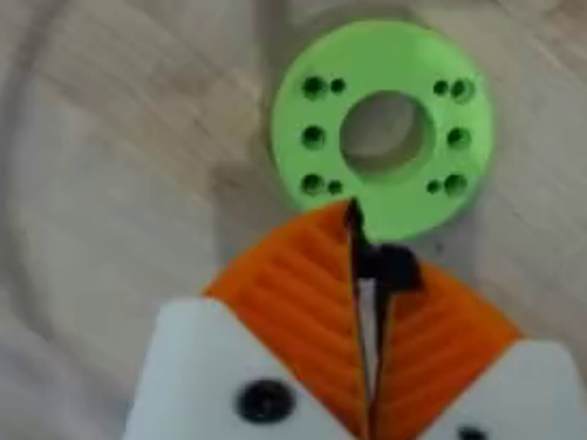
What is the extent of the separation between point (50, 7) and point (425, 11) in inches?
5.53

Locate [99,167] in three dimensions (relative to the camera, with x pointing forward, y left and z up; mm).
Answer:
(312, 75, 21)

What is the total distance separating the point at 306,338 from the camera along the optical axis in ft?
0.54

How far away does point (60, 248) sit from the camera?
0.32m

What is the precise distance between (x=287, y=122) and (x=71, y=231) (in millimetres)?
99

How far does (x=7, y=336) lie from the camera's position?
33.3 centimetres

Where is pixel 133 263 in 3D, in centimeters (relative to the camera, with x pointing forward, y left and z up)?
(32.6, 6.5, -1.8)

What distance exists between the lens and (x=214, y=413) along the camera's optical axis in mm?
142

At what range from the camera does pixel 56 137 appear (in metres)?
0.31

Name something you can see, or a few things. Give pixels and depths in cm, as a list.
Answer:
- small dark screw [391, 272]: 18.2 cm
- green disc [374, 127]: 31.2 cm

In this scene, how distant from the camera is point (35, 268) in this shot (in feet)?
1.06

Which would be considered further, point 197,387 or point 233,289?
point 233,289

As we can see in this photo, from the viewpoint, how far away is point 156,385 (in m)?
0.15

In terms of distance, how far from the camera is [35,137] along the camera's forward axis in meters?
0.31

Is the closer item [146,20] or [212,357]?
[212,357]

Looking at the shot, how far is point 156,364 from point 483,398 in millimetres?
64

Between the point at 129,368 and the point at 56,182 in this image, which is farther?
the point at 129,368

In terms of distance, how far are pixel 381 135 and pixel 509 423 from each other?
18.4cm
